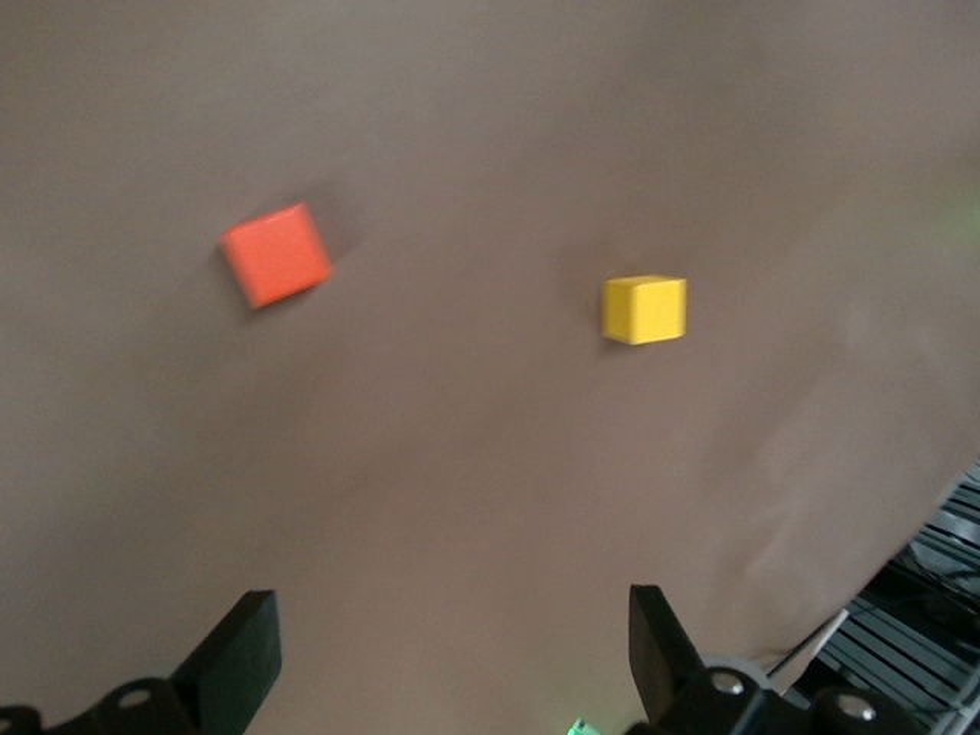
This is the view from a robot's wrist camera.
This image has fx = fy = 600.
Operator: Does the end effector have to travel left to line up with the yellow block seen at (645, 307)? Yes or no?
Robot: no
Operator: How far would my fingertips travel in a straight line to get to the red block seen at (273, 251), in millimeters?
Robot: 288 mm away.
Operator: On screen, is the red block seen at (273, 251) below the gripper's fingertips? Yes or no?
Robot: No.
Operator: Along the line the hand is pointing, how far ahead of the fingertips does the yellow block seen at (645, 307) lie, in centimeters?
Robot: 34.2 cm forward.
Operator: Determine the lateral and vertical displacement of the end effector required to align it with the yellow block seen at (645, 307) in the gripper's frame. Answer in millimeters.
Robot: Go 136 mm right and 89 mm up.
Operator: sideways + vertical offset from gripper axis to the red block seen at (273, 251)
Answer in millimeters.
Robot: The gripper should go 132 mm left and 121 mm up.
